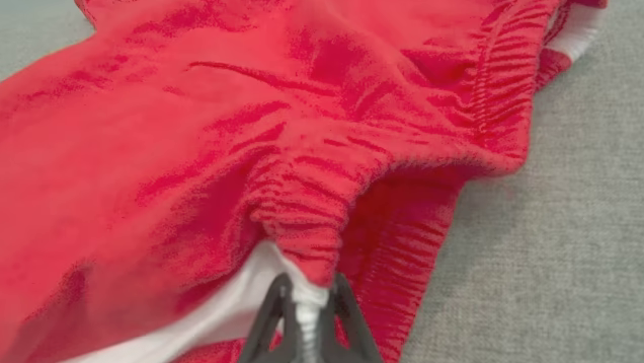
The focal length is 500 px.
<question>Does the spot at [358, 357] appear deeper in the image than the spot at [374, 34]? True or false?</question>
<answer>false</answer>
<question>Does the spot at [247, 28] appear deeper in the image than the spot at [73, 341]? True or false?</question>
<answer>true</answer>
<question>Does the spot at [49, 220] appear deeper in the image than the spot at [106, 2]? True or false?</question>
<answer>false</answer>
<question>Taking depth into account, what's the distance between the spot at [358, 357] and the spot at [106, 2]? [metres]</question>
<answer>approximately 0.295 meters</answer>
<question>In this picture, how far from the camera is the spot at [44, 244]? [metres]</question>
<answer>approximately 0.159 meters</answer>
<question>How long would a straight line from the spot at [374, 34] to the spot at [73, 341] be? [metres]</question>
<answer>approximately 0.138 meters</answer>
